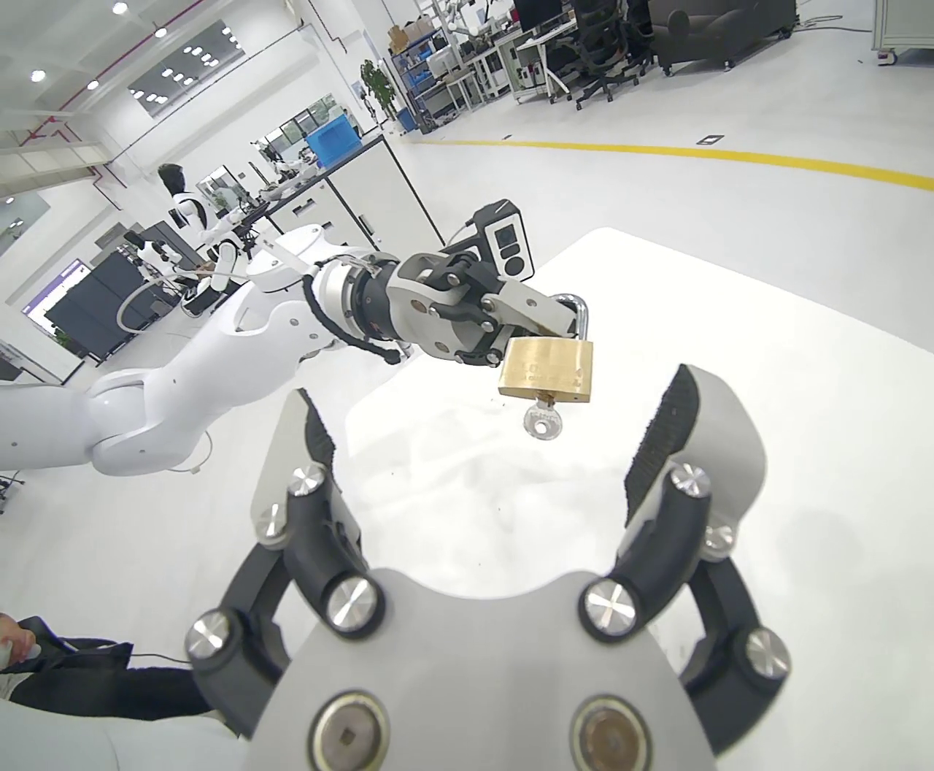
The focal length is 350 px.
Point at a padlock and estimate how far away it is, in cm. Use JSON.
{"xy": [546, 370], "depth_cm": 17.2}
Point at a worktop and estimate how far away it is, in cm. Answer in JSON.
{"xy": [729, 307], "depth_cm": 40.7}
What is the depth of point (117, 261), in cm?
351.3
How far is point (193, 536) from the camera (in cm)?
191.1
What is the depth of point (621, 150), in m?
2.67
